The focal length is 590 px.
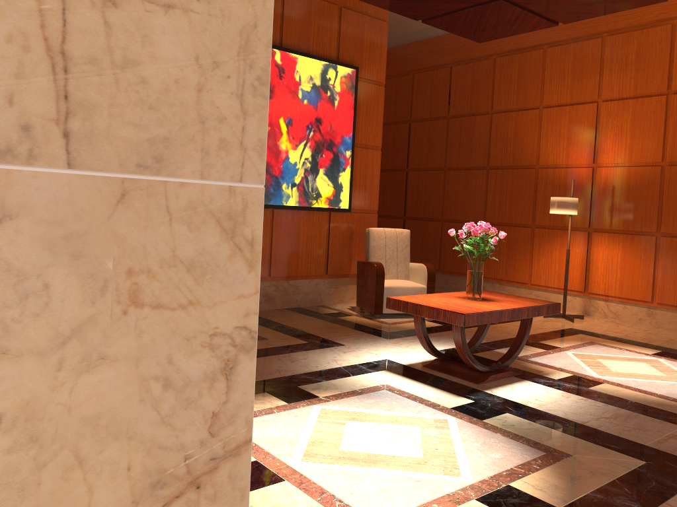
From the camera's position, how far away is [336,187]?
22.6 feet

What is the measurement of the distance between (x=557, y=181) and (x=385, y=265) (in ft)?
8.73

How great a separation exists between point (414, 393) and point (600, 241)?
4.44m

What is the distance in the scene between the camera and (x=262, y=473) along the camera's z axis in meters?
2.55

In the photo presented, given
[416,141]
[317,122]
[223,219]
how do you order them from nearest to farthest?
1. [223,219]
2. [317,122]
3. [416,141]

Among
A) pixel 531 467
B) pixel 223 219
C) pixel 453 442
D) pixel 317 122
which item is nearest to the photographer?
pixel 223 219

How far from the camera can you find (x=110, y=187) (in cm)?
70

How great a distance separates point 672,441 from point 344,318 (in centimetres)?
353

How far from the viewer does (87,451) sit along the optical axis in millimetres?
700

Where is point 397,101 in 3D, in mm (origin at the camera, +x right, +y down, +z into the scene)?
(993, -2188, 9941)

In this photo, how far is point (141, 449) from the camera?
0.74 meters

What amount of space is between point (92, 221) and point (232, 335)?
247mm

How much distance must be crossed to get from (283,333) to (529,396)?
2.30 meters

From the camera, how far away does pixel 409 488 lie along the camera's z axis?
2480 millimetres

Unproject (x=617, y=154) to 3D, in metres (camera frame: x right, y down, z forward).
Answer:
(3.35, -0.91, 7.04)

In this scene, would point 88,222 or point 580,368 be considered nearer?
point 88,222

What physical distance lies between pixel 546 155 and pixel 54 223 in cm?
780

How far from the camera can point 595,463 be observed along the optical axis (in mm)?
2834

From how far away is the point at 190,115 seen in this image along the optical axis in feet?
2.48

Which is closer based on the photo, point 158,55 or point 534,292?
point 158,55

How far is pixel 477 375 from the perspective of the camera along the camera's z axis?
165 inches

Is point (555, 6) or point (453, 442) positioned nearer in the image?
point (453, 442)

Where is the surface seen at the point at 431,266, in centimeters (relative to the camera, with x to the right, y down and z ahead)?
(105, 41, 660)
